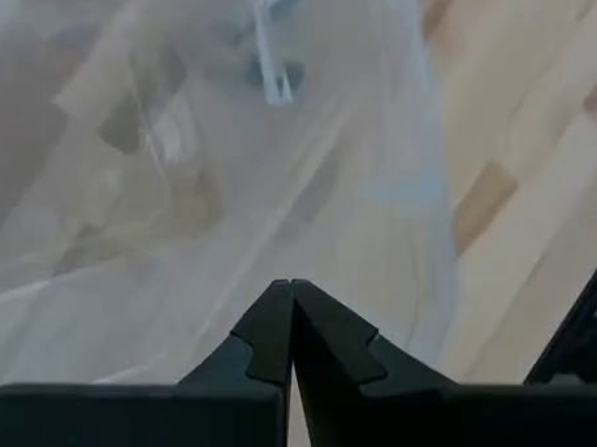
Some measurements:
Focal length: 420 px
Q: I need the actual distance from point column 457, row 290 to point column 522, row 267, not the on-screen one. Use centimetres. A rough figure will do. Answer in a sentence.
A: They're about 6 cm apart.
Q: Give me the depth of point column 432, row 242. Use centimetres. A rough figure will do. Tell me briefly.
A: Depth: 28 cm.
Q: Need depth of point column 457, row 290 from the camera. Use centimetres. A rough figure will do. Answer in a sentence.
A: Its depth is about 30 cm.
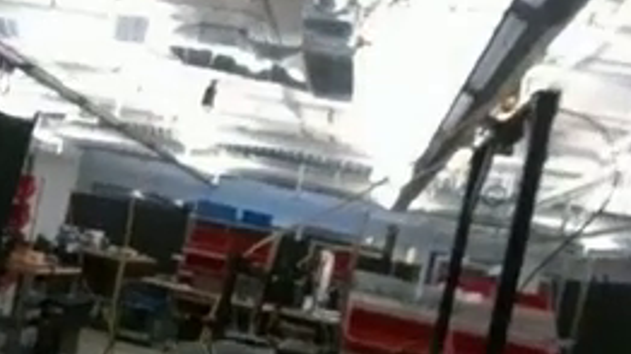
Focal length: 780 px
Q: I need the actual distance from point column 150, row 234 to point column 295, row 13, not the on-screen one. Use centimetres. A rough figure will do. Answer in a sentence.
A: They're about 188 cm apart.
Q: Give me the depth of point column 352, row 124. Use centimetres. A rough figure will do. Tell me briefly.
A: Depth: 569 cm.
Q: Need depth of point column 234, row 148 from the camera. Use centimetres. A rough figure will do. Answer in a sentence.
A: Its depth is about 570 cm.
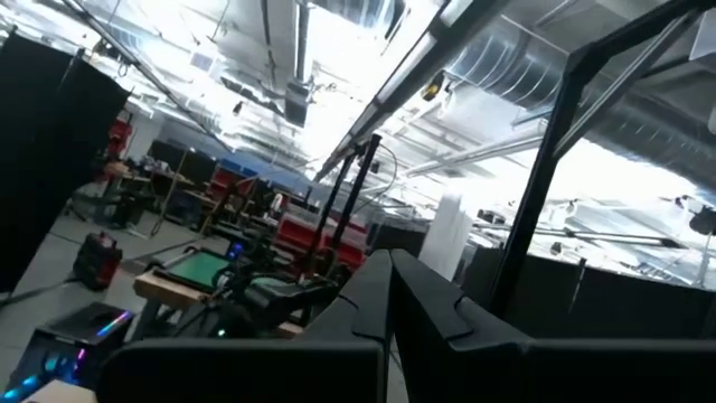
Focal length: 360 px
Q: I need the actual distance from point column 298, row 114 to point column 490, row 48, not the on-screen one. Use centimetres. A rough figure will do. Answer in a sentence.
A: They're about 345 cm apart.
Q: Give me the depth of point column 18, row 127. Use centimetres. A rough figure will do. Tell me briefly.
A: Depth: 234 cm.
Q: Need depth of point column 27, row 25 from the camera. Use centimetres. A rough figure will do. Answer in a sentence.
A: Its depth is about 439 cm.
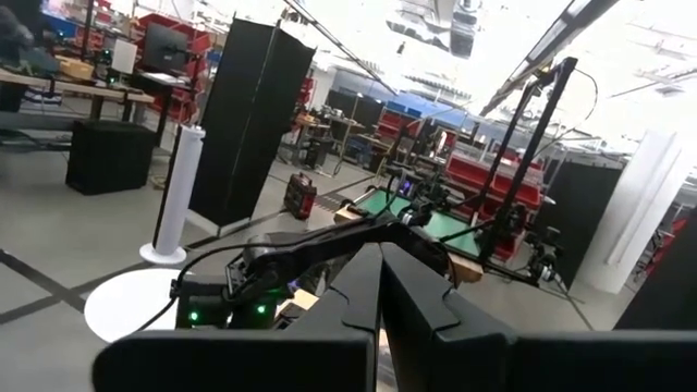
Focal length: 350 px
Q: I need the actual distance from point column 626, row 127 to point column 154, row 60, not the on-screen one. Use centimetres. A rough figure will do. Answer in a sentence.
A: They're about 583 cm apart.
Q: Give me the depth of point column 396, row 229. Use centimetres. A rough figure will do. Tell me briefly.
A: Depth: 52 cm.
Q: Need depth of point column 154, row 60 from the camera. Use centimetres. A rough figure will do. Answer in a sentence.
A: Its depth is about 381 cm.
